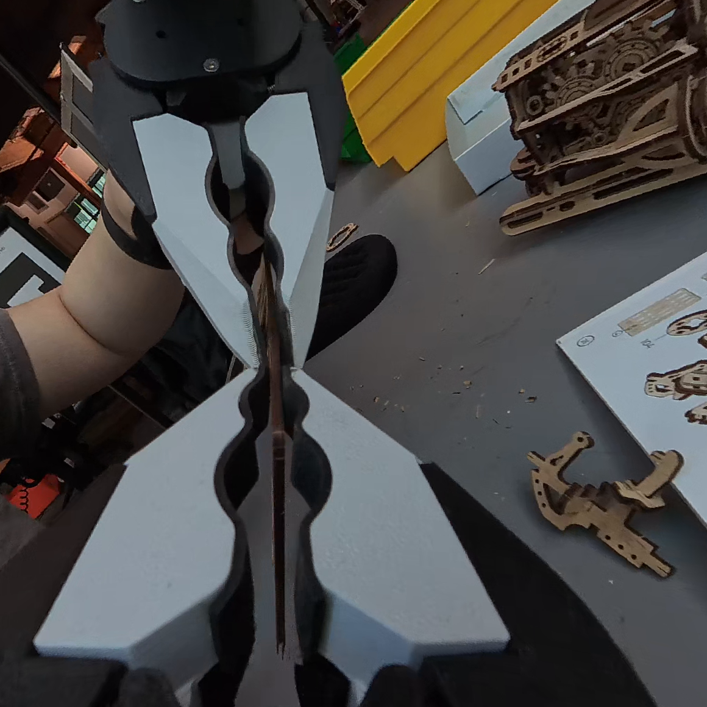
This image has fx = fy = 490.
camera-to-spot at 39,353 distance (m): 0.387
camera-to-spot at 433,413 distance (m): 0.256
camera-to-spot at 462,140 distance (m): 0.484
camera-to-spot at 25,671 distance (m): 0.051
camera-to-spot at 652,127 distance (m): 0.236
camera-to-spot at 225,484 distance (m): 0.088
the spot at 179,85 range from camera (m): 0.182
